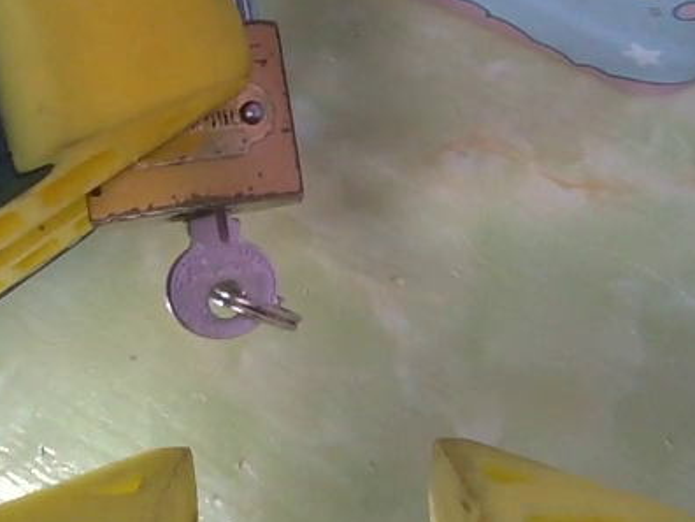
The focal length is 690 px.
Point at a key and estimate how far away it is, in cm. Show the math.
Pixel: (222, 276)
Opposite edges: (188, 225), (245, 332)
Span in pixels = √((245 − 188)² + (332 − 225)²) = 121 px
Physical span ≈ 1.8 cm
Depth = focal length × physical span ÷ span in pixels = 690 × 1.8 ÷ 121 = 10.3 cm
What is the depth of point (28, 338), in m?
0.142
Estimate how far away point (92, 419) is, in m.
0.136
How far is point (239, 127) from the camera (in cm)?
9.4
